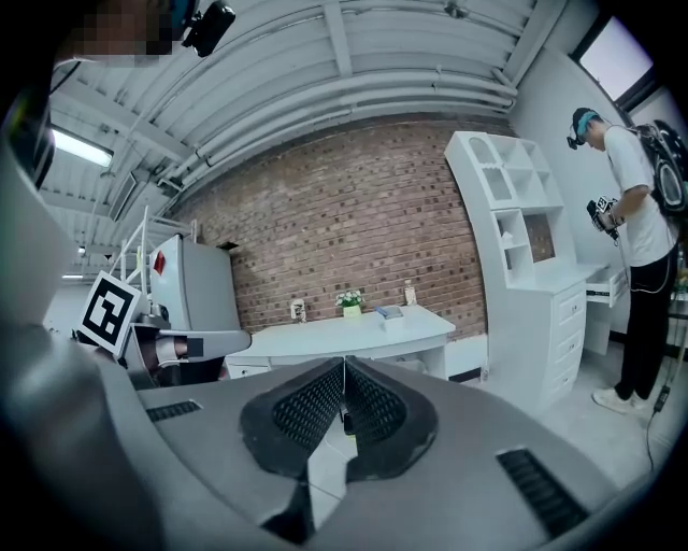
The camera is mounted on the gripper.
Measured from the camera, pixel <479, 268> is one hundred five centimetres away.
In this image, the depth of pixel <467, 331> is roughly one hundred six centimetres.
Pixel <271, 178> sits one hundred thirty-three centimetres from the camera.
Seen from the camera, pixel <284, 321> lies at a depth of one hundred twenty-nine centimetres.
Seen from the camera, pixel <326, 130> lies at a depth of one hundred twenty-six centimetres.
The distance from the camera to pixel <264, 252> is one hundred thirty-two centimetres.
